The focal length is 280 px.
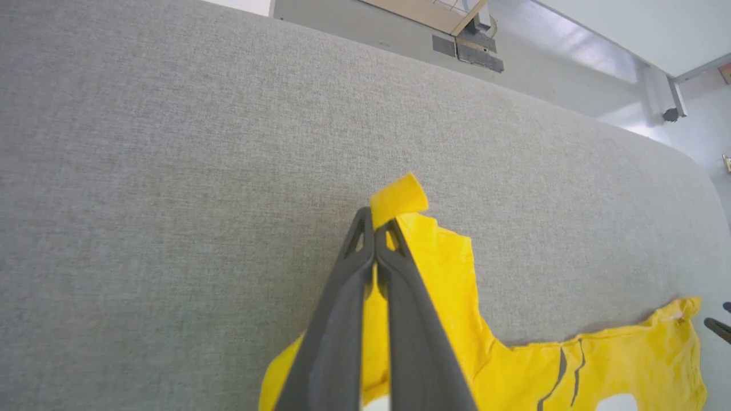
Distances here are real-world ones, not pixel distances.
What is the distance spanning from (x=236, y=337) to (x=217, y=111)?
0.400 ft

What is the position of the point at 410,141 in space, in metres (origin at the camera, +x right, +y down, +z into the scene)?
(0.034, -0.039, 0.201)

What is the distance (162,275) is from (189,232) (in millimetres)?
23

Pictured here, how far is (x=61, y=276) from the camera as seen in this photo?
0.116 meters

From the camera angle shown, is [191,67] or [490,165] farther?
[490,165]

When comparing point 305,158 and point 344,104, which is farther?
point 344,104

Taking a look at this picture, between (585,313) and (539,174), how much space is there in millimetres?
121

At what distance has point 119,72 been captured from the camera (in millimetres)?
145

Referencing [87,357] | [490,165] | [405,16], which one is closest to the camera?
[87,357]

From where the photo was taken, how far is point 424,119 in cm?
21.2

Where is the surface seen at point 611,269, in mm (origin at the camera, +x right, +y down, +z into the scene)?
(229, 69, 249)

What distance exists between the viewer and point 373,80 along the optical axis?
0.205 metres

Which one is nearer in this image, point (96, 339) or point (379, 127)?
point (96, 339)

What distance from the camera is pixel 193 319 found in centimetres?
13.1

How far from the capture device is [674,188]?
351 mm

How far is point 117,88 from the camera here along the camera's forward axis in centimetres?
14.2

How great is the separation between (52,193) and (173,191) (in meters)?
0.051

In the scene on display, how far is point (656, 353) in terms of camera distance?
247 millimetres

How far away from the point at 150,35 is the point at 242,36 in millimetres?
51

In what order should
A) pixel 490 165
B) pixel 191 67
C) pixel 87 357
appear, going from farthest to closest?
pixel 490 165
pixel 191 67
pixel 87 357

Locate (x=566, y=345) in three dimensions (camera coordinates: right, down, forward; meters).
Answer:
(0.153, 0.113, 0.204)

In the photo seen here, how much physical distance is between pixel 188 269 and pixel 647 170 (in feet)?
1.607

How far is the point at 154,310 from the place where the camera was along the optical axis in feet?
0.413
